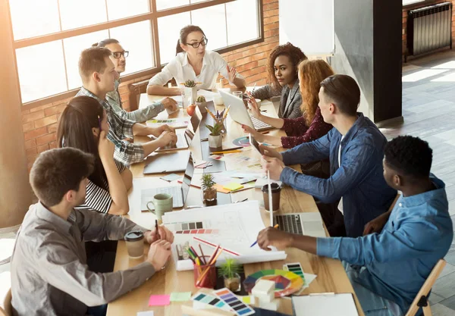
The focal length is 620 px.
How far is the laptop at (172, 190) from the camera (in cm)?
327.1
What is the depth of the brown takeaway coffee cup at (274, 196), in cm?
297.5
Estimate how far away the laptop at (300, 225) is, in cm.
283.6
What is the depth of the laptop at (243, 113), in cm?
429.3
